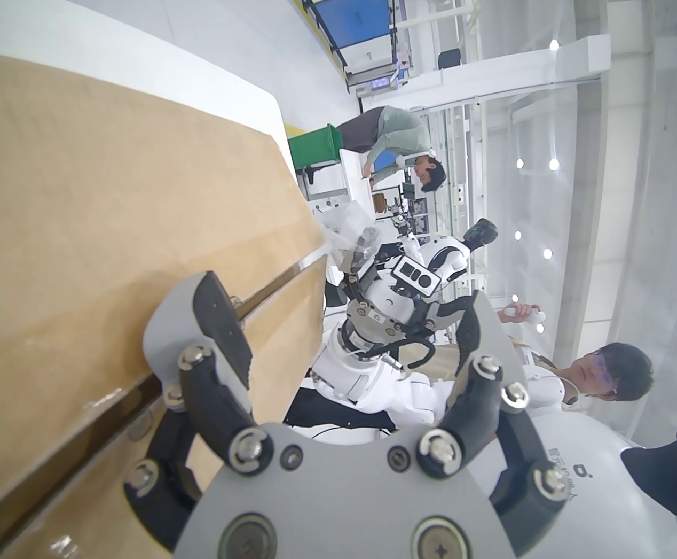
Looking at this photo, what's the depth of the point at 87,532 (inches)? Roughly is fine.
Somewhere near 3 inches.
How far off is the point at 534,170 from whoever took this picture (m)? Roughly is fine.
The depth is 4.66 metres.
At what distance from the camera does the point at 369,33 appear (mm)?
Its depth is about 3605 millimetres.
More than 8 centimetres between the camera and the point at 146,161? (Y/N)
Y.
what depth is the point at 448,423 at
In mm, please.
It's roughly 65 millimetres from the lens.
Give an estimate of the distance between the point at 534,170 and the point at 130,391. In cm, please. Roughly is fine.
Roughly 636 centimetres.
